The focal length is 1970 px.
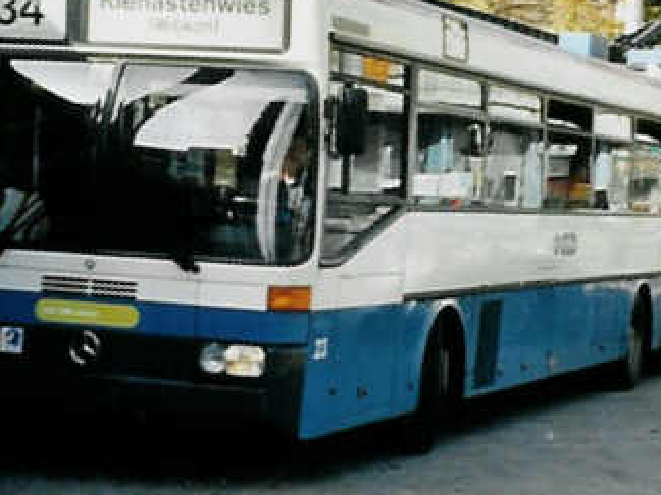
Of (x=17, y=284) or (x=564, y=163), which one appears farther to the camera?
(x=564, y=163)

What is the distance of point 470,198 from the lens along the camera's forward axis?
521 inches

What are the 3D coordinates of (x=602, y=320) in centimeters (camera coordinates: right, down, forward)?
(232, 63, 1682)

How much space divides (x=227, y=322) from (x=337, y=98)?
1380 mm

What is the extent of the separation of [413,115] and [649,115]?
6.60 m

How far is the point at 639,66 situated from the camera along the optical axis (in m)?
20.2

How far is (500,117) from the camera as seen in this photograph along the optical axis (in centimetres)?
1389

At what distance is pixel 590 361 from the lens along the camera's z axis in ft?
54.4

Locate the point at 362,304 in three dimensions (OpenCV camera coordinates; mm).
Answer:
(182, 327, 11392)

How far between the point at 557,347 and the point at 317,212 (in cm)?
542

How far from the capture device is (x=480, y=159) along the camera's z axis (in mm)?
13496

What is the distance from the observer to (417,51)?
12177 millimetres

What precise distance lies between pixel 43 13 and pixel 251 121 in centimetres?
144

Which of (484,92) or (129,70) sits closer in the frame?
(129,70)

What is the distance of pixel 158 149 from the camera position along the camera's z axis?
35.0ft

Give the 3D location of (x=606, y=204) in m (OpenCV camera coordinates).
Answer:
(2.35, -0.36, 16.74)

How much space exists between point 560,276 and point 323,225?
5160mm

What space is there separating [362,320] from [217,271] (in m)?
1.19

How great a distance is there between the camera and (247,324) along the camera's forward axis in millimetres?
10539

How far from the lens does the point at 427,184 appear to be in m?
12.4

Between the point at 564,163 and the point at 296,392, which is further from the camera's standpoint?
the point at 564,163
